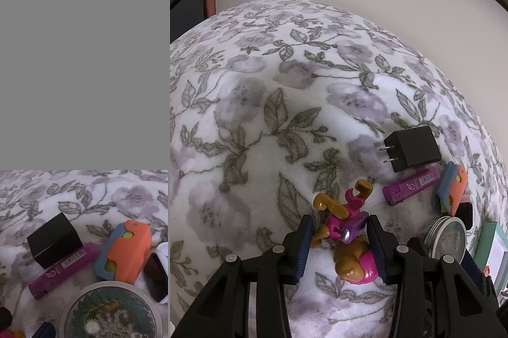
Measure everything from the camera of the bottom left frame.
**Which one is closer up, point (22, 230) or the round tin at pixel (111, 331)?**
round tin at pixel (111, 331)

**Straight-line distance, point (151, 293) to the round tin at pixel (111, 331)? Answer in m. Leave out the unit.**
0.055

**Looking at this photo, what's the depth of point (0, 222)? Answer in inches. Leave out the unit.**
10.6

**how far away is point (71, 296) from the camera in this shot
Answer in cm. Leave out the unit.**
14.1

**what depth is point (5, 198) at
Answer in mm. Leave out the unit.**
341

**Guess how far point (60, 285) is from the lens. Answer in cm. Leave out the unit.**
15.0

